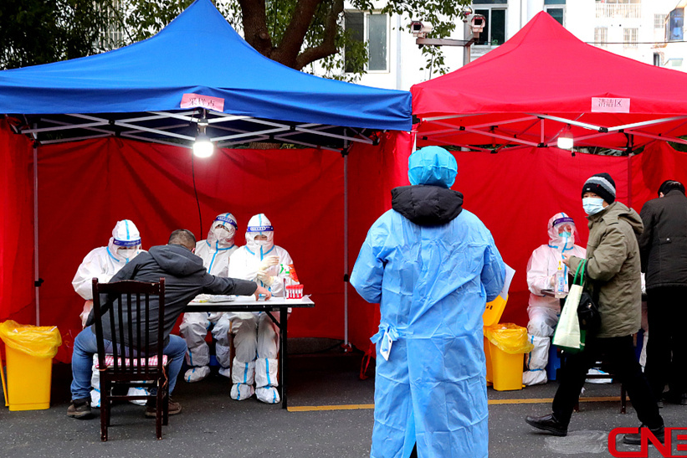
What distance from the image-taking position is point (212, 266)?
637cm

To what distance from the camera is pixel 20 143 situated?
5.86 m

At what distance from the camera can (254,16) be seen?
8.60m

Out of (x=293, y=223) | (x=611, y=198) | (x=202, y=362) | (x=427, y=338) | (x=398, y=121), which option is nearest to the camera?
(x=427, y=338)

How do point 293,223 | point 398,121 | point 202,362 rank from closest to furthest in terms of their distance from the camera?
point 398,121, point 202,362, point 293,223

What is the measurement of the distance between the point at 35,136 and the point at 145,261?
245 cm

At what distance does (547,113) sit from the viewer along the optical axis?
5.14 meters

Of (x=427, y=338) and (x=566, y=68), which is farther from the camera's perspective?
(x=566, y=68)

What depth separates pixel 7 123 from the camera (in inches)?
212

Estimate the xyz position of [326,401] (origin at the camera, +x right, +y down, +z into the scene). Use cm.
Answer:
(-13, 132, 523)

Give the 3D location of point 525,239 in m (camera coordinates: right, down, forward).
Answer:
(1.98, 0.11, 7.39)

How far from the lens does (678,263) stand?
4974mm

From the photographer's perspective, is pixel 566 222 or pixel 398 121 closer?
pixel 398 121

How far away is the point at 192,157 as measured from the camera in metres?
7.05

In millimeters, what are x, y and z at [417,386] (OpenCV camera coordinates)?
(313, 669, 2902)

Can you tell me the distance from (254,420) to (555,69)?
364cm

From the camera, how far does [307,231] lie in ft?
23.8

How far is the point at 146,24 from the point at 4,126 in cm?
526

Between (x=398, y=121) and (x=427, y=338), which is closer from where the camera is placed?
(x=427, y=338)

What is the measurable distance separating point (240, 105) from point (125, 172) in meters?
2.56

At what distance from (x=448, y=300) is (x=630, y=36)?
47.5 metres

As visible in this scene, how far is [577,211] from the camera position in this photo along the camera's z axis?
7.42 metres

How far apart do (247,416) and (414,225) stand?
2556 millimetres
